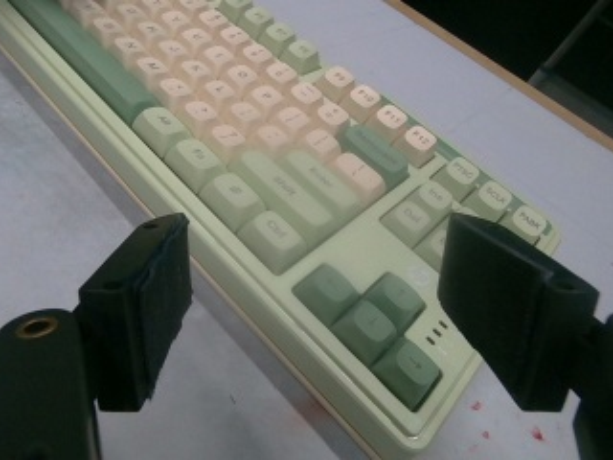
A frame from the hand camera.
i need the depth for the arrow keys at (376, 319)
The camera is 14.6 centimeters from the arrow keys at (376, 319).
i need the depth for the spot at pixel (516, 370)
The camera is 7.8 centimeters from the spot at pixel (516, 370).
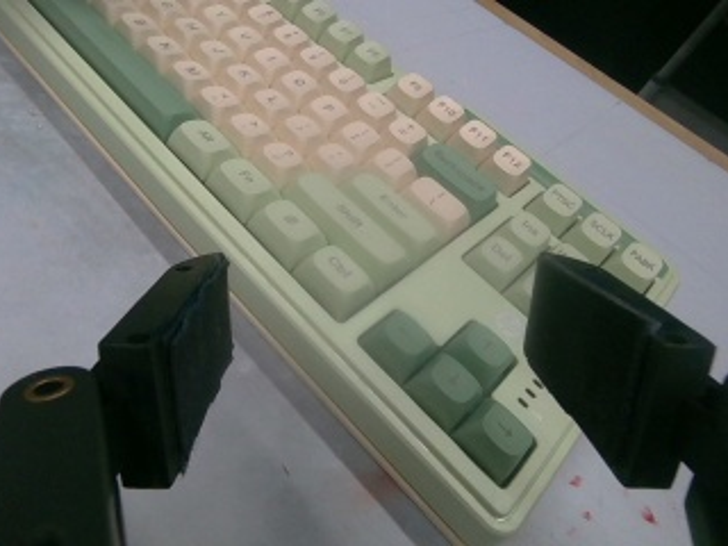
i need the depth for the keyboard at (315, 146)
The camera is 19.3 centimeters from the keyboard at (315, 146).
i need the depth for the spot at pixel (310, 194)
The camera is 17.2 centimeters from the spot at pixel (310, 194).
